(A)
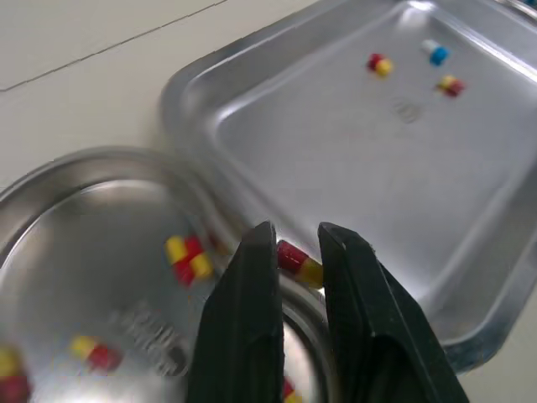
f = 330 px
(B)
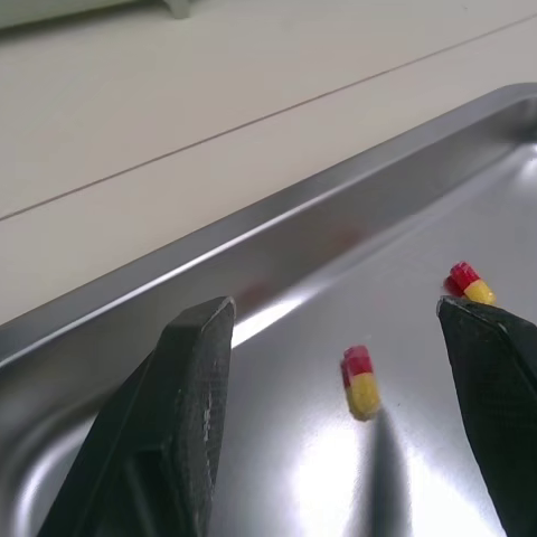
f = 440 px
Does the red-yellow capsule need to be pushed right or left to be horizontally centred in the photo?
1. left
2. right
1
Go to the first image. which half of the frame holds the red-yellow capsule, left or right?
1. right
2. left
2
